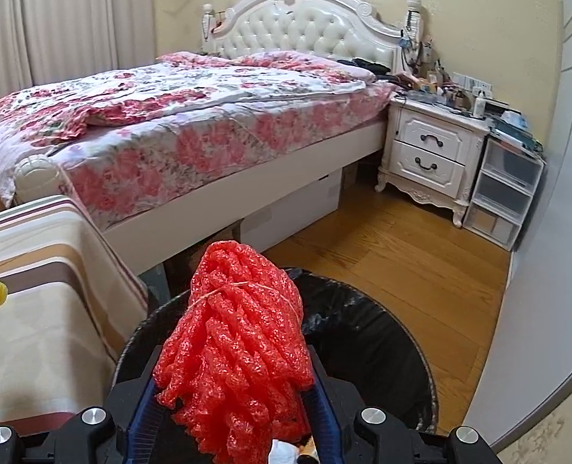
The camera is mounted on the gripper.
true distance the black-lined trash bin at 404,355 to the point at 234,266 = 0.223m.
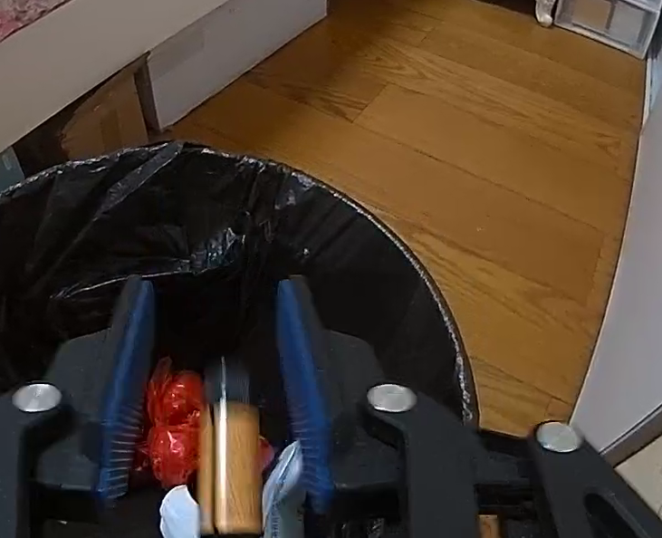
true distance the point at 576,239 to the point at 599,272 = 0.080m.
